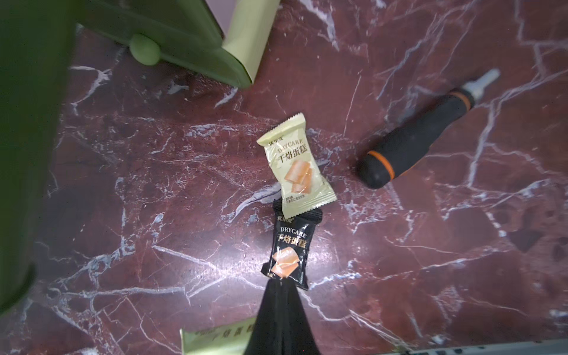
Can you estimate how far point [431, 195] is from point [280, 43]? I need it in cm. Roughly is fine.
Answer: 22 centimeters.
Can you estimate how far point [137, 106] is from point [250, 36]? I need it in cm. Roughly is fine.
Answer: 16 centimeters.
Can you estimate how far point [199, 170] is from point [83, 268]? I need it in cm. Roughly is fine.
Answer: 19 centimeters.
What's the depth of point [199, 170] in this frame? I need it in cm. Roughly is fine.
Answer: 23 centimeters.
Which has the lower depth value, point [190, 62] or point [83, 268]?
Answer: Point [190, 62].
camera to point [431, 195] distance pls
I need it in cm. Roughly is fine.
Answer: 21 centimeters.
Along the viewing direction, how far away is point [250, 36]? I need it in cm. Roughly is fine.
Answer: 16 centimeters.
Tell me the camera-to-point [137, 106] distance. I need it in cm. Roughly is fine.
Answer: 23 centimeters.
